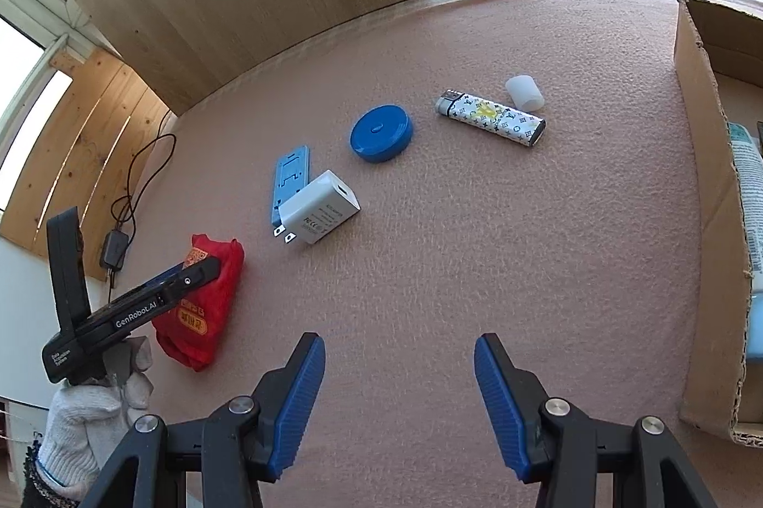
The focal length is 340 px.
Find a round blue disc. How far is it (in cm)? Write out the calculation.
Position in the image: (383, 133)
Edge pixels: (356, 153), (407, 114)
Span in pixels = √((407 - 356)² + (153 - 114)²) = 64 px
Physical span ≈ 4.9 cm
Distance from the camera = focal length · physical span / span in pixels = 340 · 4.9 / 64 = 26.0 cm
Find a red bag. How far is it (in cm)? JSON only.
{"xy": [191, 329], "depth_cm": 23.5}
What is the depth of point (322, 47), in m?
0.371
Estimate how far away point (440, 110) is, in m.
0.236
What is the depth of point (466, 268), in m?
0.195
